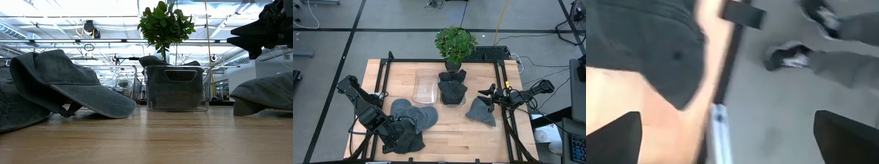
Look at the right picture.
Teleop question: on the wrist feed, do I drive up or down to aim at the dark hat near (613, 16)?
up
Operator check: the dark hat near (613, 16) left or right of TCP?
left
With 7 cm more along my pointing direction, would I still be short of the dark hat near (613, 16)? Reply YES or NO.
YES
